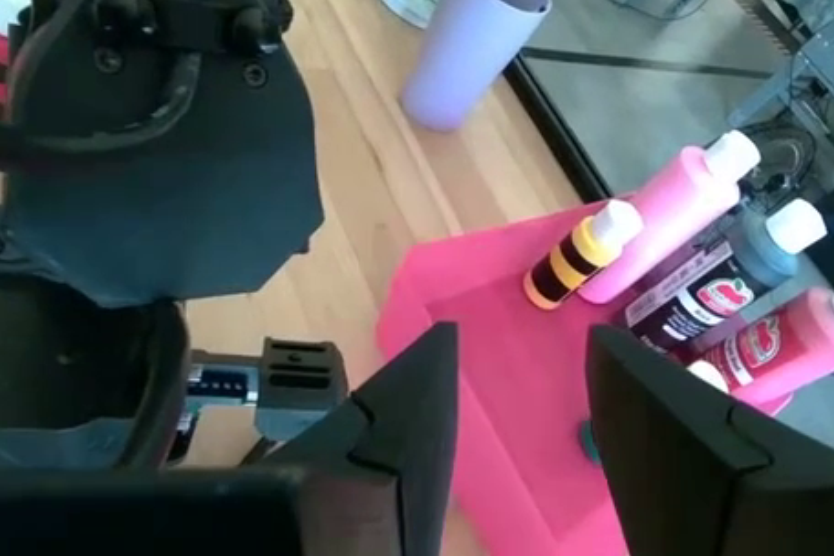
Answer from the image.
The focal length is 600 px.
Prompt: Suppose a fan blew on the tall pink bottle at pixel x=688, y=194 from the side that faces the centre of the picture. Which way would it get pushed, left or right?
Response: right

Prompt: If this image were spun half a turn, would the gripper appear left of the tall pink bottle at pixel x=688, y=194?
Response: no

